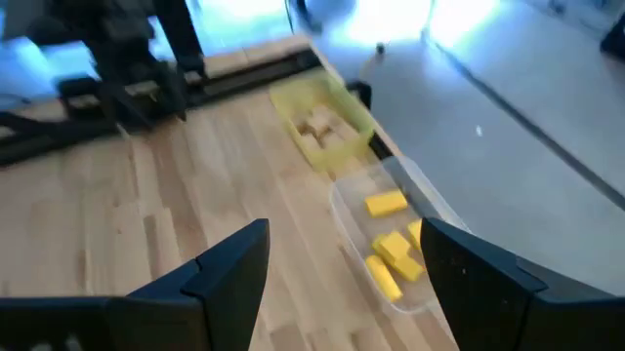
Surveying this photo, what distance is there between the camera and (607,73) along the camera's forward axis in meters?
2.066

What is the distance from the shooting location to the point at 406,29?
2.446 metres

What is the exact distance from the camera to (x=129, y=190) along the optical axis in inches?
21.51

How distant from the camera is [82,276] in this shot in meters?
0.458

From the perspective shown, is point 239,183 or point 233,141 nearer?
point 239,183

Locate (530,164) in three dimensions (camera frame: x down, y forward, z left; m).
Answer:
(-0.064, 1.649, -1.119)

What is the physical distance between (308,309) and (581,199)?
1.698 metres

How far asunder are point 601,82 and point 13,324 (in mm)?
2788

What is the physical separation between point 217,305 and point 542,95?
243.7 cm

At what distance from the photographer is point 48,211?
0.525 metres

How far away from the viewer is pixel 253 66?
715 millimetres

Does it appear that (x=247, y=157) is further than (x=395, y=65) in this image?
No

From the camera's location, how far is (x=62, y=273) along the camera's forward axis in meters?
0.461

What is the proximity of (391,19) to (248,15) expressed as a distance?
114.3 cm

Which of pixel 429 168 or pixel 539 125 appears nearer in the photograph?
pixel 429 168

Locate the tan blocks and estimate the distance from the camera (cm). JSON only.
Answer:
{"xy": [313, 138], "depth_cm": 59.8}

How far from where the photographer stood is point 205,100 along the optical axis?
0.666 metres

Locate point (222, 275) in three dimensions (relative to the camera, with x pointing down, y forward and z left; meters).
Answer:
(0.021, 0.068, 0.021)
